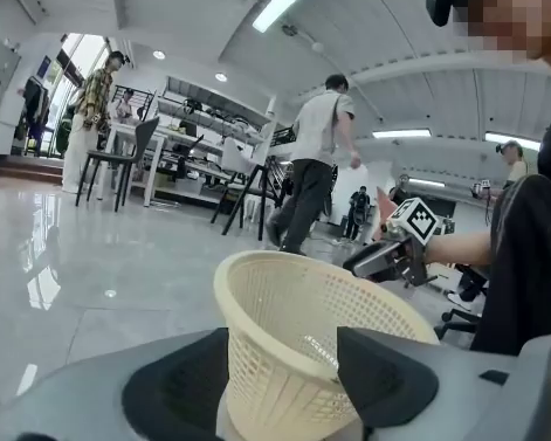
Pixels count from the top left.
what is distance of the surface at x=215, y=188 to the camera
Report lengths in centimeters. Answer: about 335.5 cm
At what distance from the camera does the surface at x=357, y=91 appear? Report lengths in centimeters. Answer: about 280.2 cm
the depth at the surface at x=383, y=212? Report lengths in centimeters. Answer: about 165.3 cm
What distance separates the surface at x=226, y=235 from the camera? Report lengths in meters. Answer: about 1.455 m
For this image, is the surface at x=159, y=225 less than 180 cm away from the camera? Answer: yep
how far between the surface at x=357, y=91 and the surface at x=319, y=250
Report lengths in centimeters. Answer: about 308.8 cm
